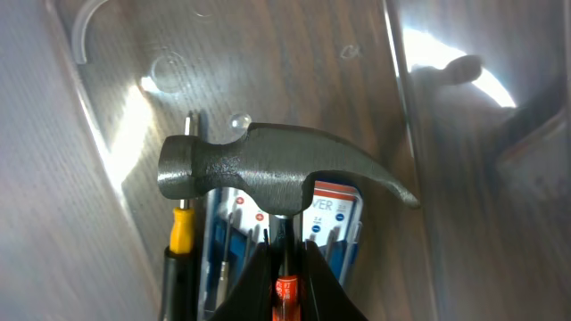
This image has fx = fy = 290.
> Guess how far the hammer at 268,174 is from the lens. Give it in millimeters. Just the number.
79
> Guess how far the surface at 131,102 is from the lens. Give it in millimeters. Just the number.
151
> Guess how far the surface at 564,164 is from the lens. Give it in millimeters. Just the number.
139
> Guess how far the surface at 240,296 is from the lens. Give it in millimeters. Just the number.
62
> Guess how far the surface at 370,62 is from the lens. Give it in millimeters. Just the number.
136
